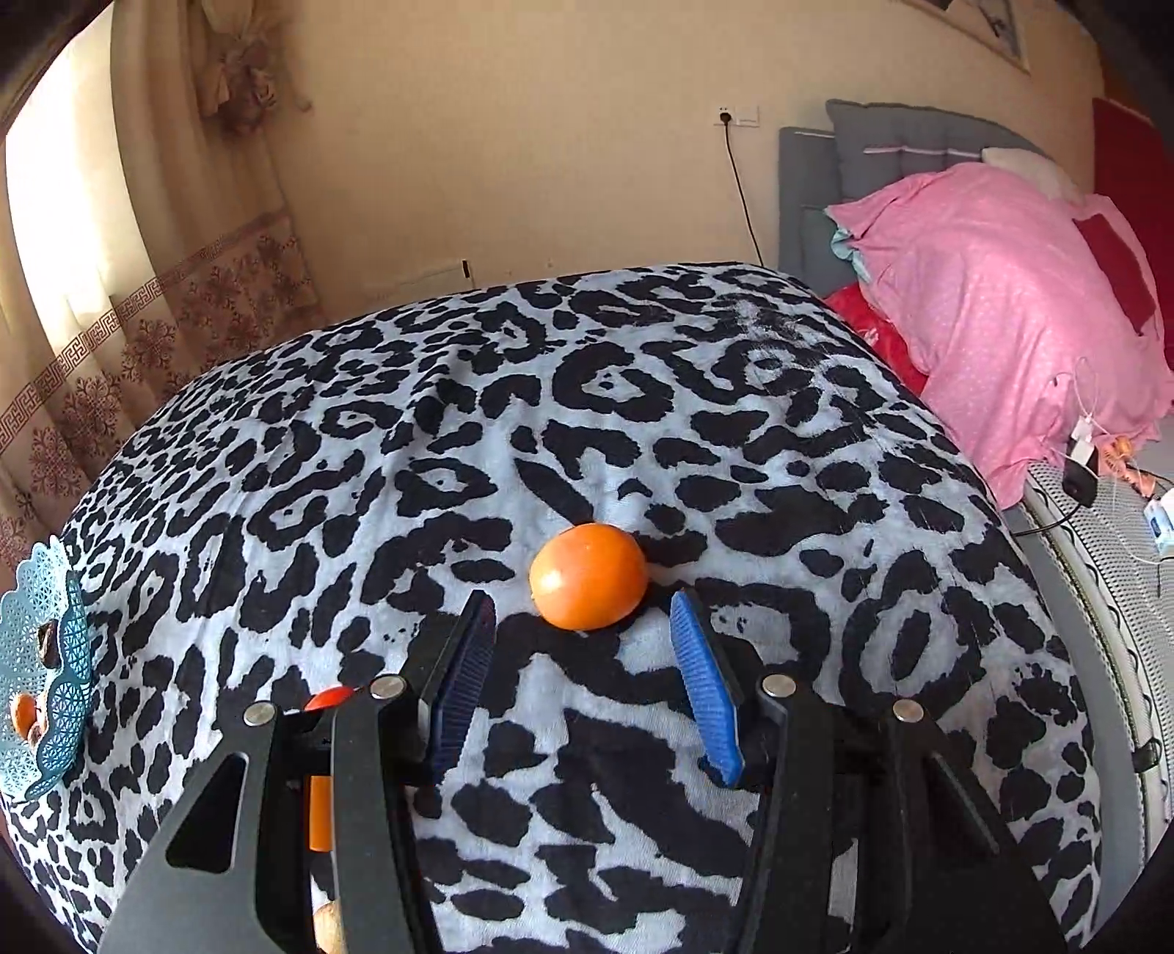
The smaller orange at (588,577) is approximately 4 cm in width.
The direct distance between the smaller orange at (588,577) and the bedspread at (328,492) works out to 16 cm.
